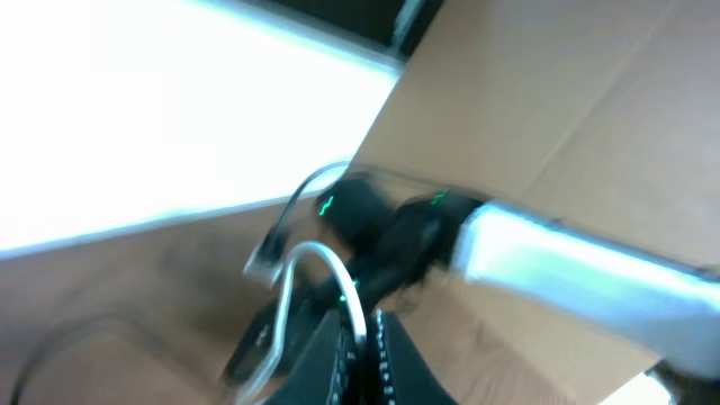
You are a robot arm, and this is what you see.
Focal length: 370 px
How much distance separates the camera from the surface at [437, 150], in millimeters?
906 millimeters
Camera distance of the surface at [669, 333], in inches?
9.2 inches
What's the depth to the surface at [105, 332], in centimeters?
45.2 centimeters
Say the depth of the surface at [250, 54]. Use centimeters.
56.1 centimeters
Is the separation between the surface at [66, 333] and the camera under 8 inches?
No
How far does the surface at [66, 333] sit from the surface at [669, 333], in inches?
23.2 inches
